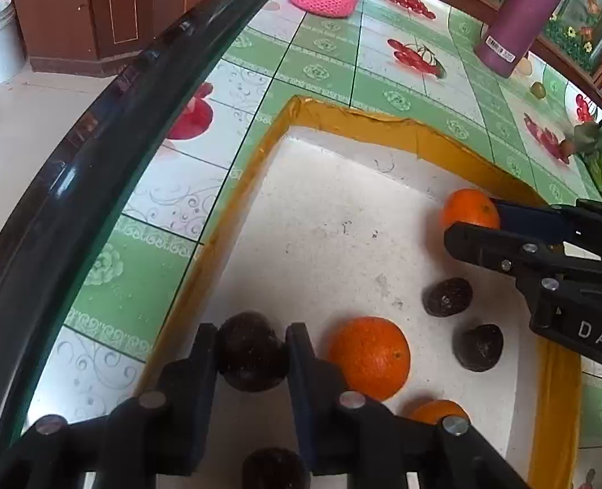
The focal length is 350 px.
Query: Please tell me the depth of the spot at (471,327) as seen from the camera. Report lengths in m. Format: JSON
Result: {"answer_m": 0.171}
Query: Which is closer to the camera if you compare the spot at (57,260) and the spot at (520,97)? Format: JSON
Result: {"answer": "spot at (57,260)"}
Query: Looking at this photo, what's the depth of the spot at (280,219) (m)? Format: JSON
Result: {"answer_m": 0.168}
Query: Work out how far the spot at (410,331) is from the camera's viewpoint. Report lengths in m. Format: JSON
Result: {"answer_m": 0.160}
